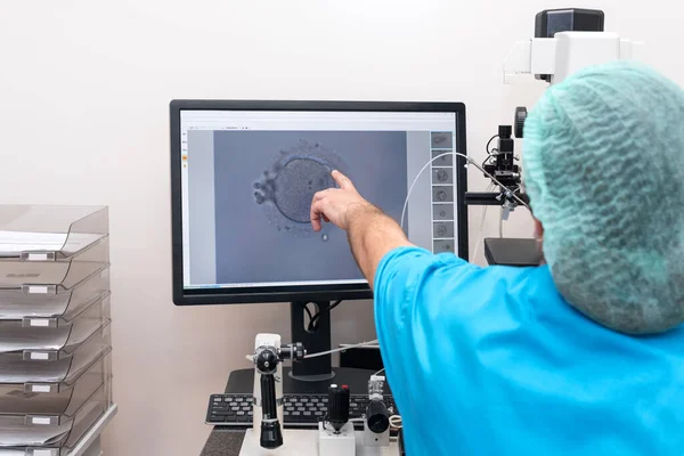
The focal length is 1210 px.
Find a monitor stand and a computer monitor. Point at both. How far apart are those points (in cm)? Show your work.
Monitor stand: at (311, 342), depth ≈ 231.2 cm
Computer monitor: at (281, 182), depth ≈ 223.8 cm
Gap across the image ≈ 30.7 cm
Depth gap = 231.2 - 223.8 = 7.4 cm
Straight-line distance = √(gap across the image² + depth gap²) = √(30.7² + 7.4²) = 31.6 cm
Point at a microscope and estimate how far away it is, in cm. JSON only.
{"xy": [550, 67], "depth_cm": 207.1}
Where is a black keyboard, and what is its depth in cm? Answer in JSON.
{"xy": [293, 410], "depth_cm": 213.2}
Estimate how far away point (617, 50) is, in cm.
201.1
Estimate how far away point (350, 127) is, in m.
2.255
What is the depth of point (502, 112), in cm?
242.3
